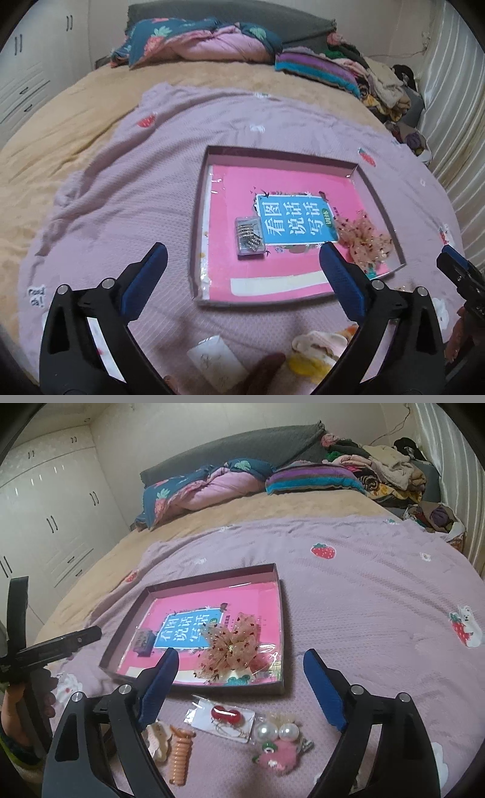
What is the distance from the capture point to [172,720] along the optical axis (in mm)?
195

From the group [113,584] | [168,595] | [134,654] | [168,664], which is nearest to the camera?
[168,664]

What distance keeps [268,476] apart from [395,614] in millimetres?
1207

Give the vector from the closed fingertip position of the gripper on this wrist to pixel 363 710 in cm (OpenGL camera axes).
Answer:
(5.0, -0.8, 7.4)

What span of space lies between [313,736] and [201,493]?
132.9 centimetres

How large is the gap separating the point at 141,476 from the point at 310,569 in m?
2.475

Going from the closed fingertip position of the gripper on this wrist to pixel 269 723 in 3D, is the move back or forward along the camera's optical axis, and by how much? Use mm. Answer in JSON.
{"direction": "forward", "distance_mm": 23}

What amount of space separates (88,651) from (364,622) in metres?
0.583

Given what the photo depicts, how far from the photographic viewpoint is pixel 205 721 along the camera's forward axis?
18.2 centimetres

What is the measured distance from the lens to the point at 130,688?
0.069 m

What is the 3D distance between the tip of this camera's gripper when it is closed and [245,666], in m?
0.079

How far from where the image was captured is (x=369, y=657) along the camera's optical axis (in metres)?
0.186

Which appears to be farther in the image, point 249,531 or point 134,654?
point 249,531

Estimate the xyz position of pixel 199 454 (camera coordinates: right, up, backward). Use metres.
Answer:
(-0.444, 1.599, -1.514)

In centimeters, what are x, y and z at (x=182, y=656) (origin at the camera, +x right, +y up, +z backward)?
(-9.2, -8.3, -27.2)

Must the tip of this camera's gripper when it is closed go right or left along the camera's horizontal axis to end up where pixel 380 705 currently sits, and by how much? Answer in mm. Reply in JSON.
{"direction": "right", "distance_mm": 60}

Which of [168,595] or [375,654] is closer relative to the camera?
[375,654]

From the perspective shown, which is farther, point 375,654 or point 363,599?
point 363,599

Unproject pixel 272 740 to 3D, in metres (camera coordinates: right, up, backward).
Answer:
(0.029, -0.128, -0.137)

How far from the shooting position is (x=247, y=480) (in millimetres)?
1049

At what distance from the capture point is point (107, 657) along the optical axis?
26.7 cm

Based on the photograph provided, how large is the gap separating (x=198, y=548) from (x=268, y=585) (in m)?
0.306

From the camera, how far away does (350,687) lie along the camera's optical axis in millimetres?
70

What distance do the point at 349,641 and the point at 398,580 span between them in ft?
0.595

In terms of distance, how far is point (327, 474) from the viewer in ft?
2.693

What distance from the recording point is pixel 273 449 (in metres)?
1.379

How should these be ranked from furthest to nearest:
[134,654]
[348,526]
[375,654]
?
[348,526] → [134,654] → [375,654]
